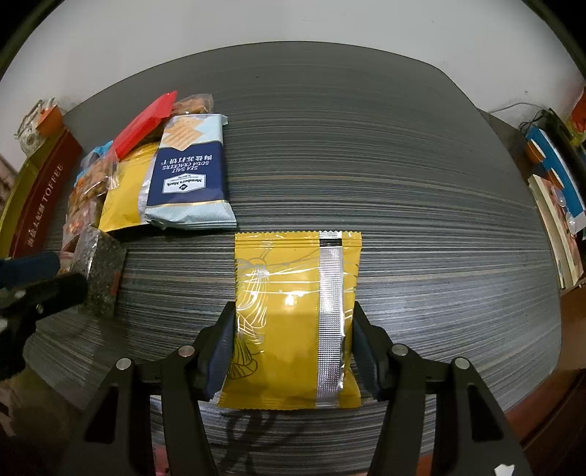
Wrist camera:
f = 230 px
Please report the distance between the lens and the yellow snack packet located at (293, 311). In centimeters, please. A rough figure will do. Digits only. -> 10
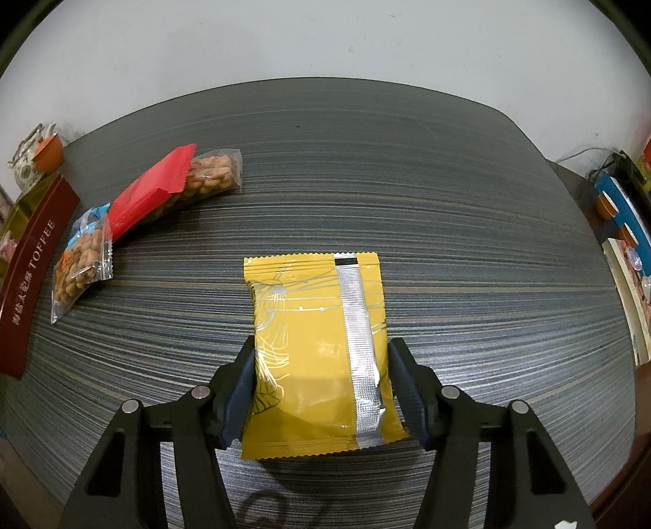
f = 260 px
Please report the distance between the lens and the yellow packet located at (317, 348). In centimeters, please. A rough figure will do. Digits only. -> 11
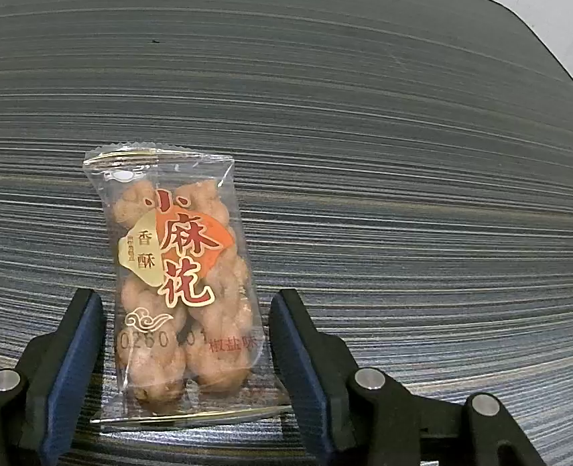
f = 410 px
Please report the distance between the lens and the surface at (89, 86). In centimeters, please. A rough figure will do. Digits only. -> 18
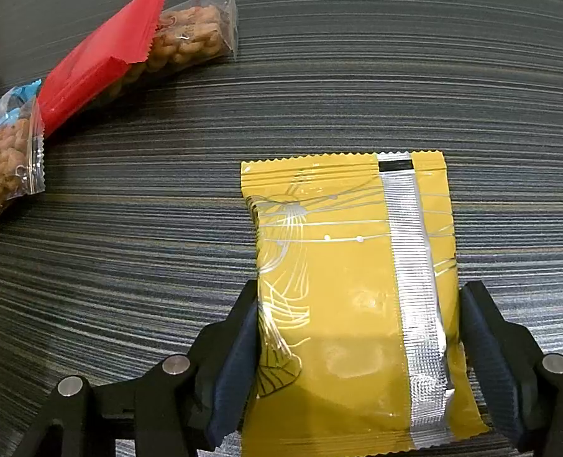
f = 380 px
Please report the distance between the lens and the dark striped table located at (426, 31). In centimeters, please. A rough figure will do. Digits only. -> 18
